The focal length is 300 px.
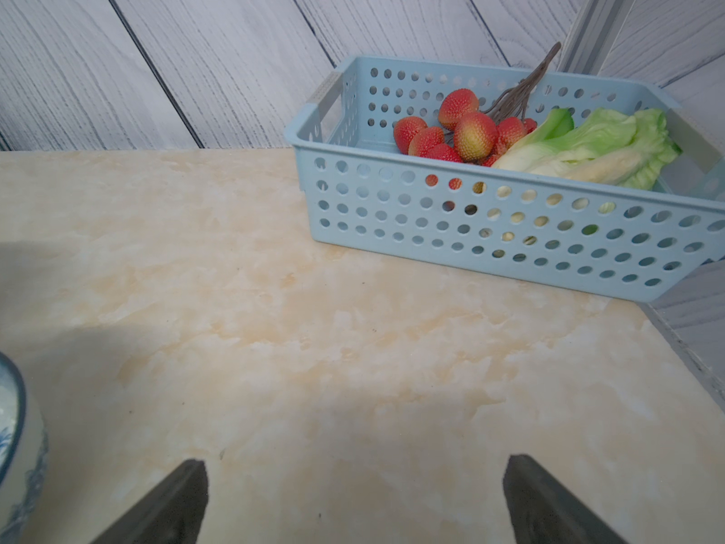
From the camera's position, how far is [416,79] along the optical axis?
0.327m

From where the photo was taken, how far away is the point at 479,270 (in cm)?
23.5

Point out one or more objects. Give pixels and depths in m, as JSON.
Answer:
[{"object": "light blue basket", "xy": [532, 226], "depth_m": 0.200}]

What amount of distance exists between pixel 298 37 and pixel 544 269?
322mm

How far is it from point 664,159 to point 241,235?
1.083 ft

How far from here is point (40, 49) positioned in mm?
322

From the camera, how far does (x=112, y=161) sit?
1.054 feet

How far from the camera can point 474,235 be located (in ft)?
0.703

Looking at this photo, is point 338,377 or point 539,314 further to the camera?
point 539,314

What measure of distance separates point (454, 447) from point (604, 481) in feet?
0.237

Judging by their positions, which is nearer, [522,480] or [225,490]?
[522,480]

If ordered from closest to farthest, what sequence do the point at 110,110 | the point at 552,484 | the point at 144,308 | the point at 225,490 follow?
the point at 552,484 < the point at 225,490 < the point at 144,308 < the point at 110,110

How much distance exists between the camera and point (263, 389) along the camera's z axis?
17.4 cm

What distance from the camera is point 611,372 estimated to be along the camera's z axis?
7.49 inches

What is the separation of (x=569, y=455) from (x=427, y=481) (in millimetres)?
75

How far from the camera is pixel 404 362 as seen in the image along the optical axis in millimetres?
189

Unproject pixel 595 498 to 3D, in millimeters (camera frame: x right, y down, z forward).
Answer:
(112, 102, 147)

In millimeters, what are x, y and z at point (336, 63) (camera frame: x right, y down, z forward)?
(-30, -215, 344)
